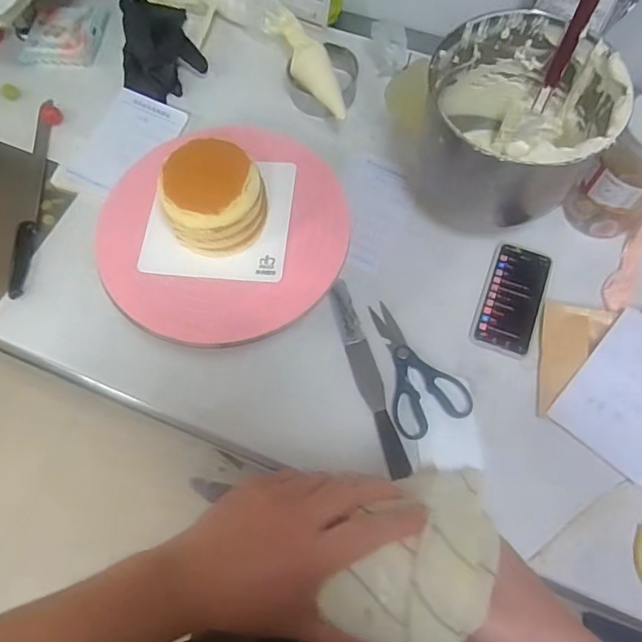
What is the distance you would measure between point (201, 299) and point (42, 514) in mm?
1268

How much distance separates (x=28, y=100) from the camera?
33.28 inches

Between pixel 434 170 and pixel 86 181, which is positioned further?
pixel 86 181

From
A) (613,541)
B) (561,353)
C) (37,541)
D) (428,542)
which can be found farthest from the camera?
(37,541)

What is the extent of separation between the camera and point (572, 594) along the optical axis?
0.566 meters

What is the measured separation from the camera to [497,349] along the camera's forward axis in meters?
0.667

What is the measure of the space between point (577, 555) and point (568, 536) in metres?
0.022

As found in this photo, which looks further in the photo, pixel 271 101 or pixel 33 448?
pixel 33 448

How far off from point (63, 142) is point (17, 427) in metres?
1.096

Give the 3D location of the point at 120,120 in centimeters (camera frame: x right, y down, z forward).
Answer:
(-32.3, -32.3, 81.9)

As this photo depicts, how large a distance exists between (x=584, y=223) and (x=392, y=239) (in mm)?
291

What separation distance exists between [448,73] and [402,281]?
0.911ft

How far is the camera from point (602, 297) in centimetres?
69.4

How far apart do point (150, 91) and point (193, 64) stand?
0.272ft

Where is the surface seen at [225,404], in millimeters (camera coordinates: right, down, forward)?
(-128, 112, 682)

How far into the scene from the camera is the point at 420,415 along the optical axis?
635 millimetres

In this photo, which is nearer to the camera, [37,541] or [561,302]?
[561,302]

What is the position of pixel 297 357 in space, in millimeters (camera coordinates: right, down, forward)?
(-32, 50, 702)

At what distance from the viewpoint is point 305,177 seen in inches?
24.32

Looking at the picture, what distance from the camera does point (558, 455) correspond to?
60.9cm

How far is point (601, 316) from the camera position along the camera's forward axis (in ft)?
2.191

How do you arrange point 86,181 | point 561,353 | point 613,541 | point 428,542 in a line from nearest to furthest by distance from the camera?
point 428,542, point 613,541, point 561,353, point 86,181

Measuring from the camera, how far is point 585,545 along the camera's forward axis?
1.916ft
